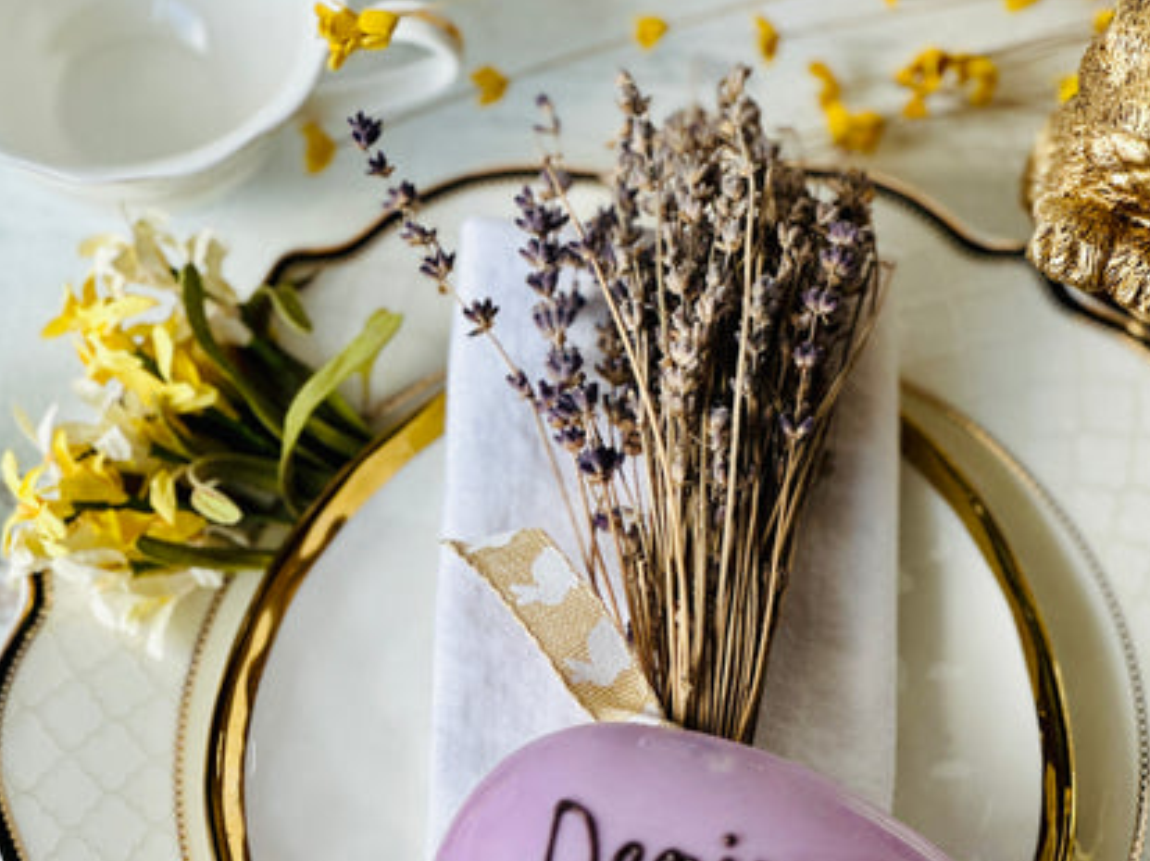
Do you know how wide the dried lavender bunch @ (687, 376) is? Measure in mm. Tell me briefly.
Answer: The dried lavender bunch @ (687, 376): about 70 millimetres.
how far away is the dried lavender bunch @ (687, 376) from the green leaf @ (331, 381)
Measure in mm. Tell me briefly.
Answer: About 95 millimetres.
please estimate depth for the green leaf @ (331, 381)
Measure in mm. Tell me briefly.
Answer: It's about 589 millimetres away.
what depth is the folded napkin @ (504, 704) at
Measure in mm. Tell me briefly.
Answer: 567 millimetres from the camera.
